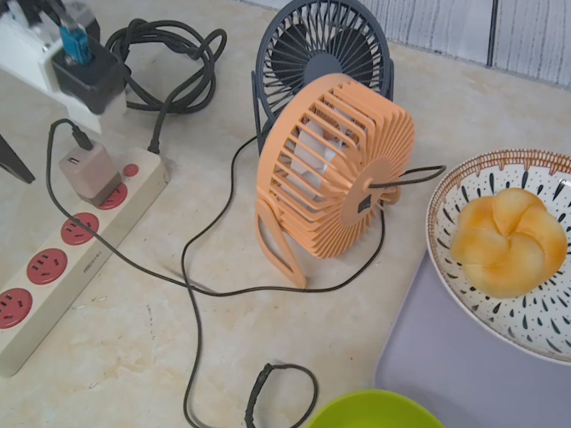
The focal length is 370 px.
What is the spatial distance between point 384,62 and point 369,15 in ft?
0.128

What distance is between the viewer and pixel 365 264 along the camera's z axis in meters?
0.347

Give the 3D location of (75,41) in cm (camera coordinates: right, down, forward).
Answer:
(-12.9, -9.6, 24.6)

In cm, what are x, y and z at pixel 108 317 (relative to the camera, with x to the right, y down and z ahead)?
(-16.5, 9.2, 33.7)

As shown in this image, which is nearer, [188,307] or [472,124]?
[188,307]

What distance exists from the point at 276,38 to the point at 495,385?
0.335 metres

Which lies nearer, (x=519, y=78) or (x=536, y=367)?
(x=536, y=367)

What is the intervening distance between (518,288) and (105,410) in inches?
13.67

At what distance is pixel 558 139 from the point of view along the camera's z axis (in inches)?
16.48

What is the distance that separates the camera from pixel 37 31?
0.840 ft

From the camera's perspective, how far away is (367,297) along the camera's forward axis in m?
0.330

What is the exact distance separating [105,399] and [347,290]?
0.226 metres

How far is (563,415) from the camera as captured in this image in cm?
26.2

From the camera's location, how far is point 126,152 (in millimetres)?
417

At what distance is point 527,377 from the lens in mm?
279

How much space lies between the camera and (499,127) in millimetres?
435

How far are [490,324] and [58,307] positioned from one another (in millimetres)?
375

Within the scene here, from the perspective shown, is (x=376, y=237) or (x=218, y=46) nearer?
(x=376, y=237)

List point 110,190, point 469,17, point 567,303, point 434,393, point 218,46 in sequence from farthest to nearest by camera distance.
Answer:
point 218,46 → point 469,17 → point 110,190 → point 567,303 → point 434,393

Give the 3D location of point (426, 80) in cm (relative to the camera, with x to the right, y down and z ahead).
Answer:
(17.5, -15.0, 49.0)

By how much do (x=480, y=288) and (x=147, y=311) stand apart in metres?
0.295

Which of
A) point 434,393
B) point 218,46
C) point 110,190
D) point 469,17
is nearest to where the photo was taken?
point 434,393

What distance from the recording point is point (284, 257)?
0.323 meters
